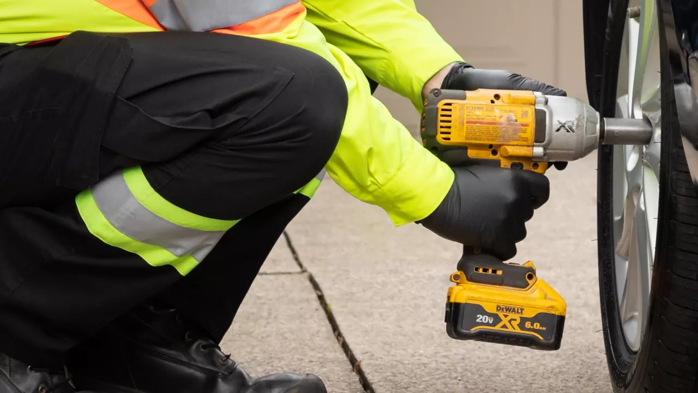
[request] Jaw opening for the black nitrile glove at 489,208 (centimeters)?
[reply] I'd put it at 10 centimeters.
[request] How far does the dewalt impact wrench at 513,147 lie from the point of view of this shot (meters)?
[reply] Roughly 1.25 meters.
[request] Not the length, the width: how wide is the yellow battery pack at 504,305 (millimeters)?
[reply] roughly 79 millimeters
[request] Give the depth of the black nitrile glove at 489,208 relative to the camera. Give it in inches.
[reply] 48 inches.
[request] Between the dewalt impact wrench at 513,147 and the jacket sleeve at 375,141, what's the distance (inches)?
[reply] 6 inches
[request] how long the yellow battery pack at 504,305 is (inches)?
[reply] I make the yellow battery pack at 504,305 about 5 inches.
